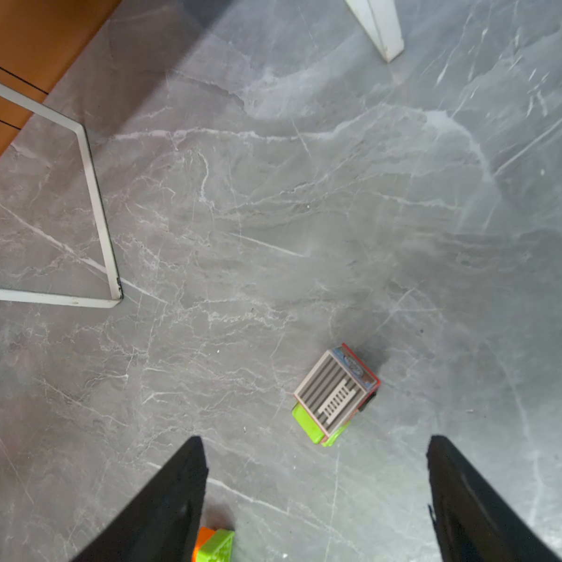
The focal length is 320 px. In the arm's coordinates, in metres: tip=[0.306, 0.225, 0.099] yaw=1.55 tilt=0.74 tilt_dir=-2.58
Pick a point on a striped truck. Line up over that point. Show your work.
Striped truck: pixel (334, 394)
Spot straight below the gripper: (390, 395)
Offset right in the picture ≈ -0.018 m
Offset up in the picture ≈ 0.005 m
Picture right, in the arm's axes = (cos(yaw), sin(yaw)) = (cos(1.55), sin(1.55)) = (0.021, 1.000)
Picture up, in the arm's axes = (-sin(yaw), cos(yaw)) = (-1.000, 0.021)
Move = offset right × picture right + offset up × picture up = -0.018 × (0.021, 1.000) + 0.005 × (-1.000, 0.021) = (-0.005, -0.018) m
New position = tip + move = (0.306, 0.225) + (-0.005, -0.018) = (0.301, 0.207) m
Distance to move = √((-0.005)² + (-0.018)²) = 0.019 m
Lined up before moving (within 0.02 m)? 0.019 < 0.02, so yes
